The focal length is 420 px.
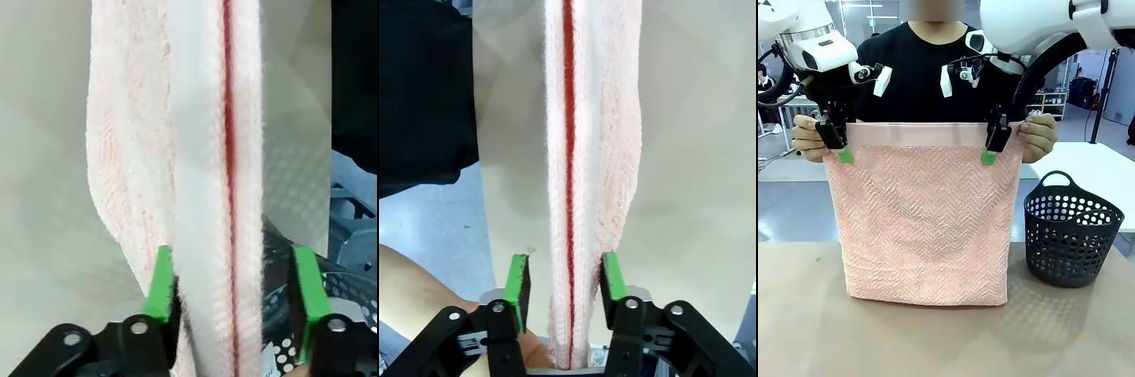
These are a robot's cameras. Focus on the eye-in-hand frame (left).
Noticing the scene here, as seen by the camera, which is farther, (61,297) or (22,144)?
(61,297)

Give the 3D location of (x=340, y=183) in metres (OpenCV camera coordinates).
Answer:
(0.628, -0.015, 1.677)

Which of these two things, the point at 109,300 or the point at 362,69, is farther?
the point at 109,300

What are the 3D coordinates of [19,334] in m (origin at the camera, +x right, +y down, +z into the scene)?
(-0.247, 0.212, 0.557)

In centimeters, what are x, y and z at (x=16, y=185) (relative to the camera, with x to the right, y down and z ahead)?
(-21.5, -0.2, 50.2)

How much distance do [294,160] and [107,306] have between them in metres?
0.336

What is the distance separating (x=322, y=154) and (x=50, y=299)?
0.438 metres

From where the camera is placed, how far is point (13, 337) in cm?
55.6

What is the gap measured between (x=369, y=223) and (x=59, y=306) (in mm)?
1048

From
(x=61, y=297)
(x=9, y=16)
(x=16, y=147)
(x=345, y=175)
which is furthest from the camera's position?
(x=345, y=175)

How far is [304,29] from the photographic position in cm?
53.2

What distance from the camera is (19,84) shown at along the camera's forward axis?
469 mm

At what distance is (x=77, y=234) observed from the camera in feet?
1.763

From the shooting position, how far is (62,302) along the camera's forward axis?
0.558 meters

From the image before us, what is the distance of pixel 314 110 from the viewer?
1.867ft

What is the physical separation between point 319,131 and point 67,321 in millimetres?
451

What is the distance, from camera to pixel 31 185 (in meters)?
0.506

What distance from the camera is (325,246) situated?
0.639 metres

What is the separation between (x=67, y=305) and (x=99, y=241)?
10.9 centimetres

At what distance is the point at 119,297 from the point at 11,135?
0.264 metres

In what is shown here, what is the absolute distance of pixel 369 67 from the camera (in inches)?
19.67

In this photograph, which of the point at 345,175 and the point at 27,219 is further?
the point at 345,175

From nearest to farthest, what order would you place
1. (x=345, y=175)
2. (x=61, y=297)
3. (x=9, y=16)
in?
1. (x=9, y=16)
2. (x=61, y=297)
3. (x=345, y=175)
